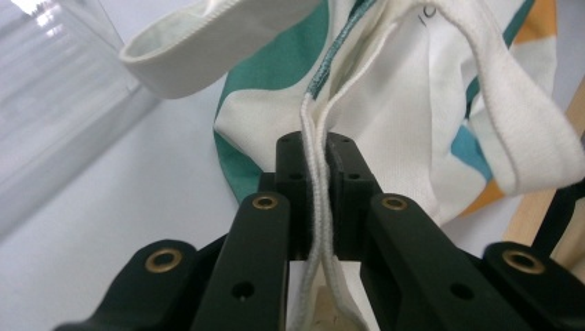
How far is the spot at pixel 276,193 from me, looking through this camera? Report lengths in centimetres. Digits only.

8.2

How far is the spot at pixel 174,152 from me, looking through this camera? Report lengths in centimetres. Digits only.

19.3

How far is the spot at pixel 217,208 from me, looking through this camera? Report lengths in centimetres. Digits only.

18.5

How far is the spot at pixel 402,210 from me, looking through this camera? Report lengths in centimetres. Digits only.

7.5

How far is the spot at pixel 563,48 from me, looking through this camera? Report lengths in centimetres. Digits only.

28.0

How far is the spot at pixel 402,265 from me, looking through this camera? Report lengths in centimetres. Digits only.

6.0

